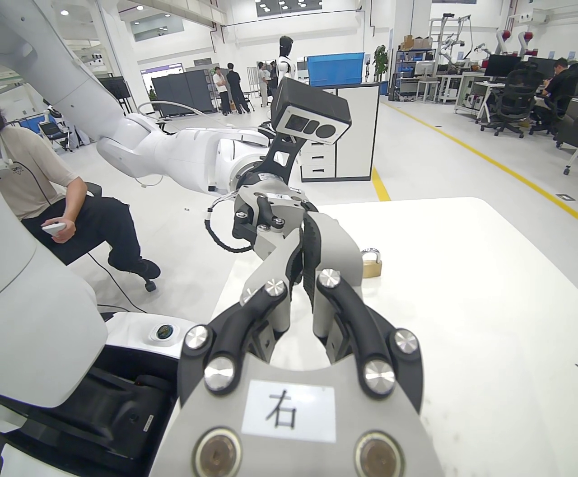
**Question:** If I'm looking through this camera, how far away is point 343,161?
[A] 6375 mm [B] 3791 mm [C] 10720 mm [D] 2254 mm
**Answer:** [D]

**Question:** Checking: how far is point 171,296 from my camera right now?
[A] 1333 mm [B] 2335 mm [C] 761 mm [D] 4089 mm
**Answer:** [A]

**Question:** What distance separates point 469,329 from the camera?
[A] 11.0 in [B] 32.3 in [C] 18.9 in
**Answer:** [A]

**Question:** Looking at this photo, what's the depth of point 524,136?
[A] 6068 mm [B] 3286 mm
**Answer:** [B]

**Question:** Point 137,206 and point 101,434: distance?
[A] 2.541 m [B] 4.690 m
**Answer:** [A]

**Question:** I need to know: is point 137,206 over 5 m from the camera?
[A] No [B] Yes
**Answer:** [A]

